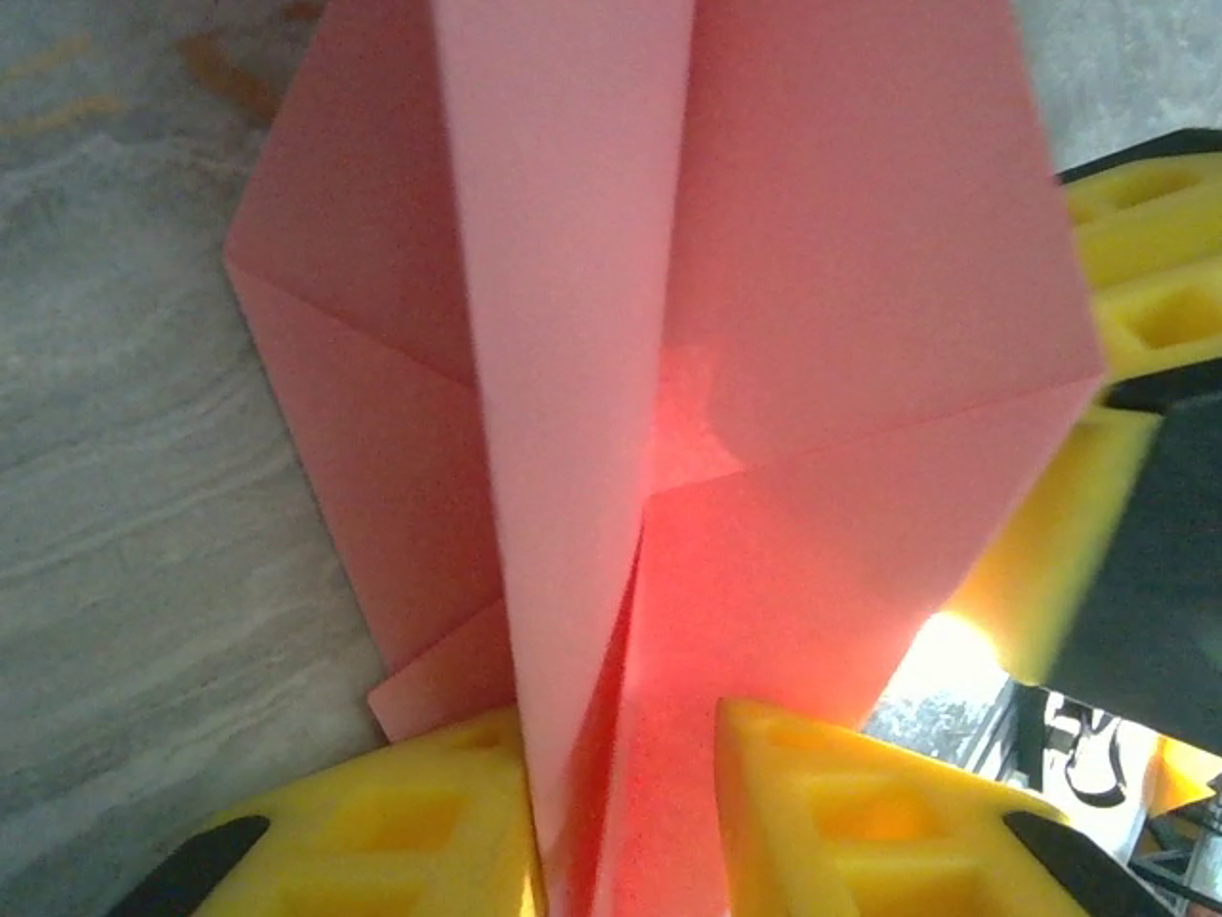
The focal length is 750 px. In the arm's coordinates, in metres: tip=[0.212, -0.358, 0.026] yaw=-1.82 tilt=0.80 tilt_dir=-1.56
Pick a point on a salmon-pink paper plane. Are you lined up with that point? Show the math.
Salmon-pink paper plane: pixel (669, 316)
Where the gripper would land if it went straight down: (630, 741)
Offset right in the image ≈ -0.005 m, after correcting for the viewing angle (in raw pixels, the point is right of the landing spot)
Offset up in the image ≈ 0.052 m
Image right, in the arm's axes = (cos(yaw), sin(yaw)) = (cos(-1.82), sin(-1.82)) = (-0.247, -0.969)
Image up, in the arm's axes = (-sin(yaw), cos(yaw)) = (0.969, -0.247)
Move = offset right × image right + offset up × image up = -0.005 × (-0.247, -0.969) + 0.052 × (0.969, -0.247) = (0.052, -0.008) m
New position = tip + move = (0.212, -0.358) + (0.052, -0.008) = (0.264, -0.366) m
Distance to move = √(0.052² + (-0.008)²) = 0.053 m
Lined up (within 0.02 m)? 0.053 ≥ 0.02, so no
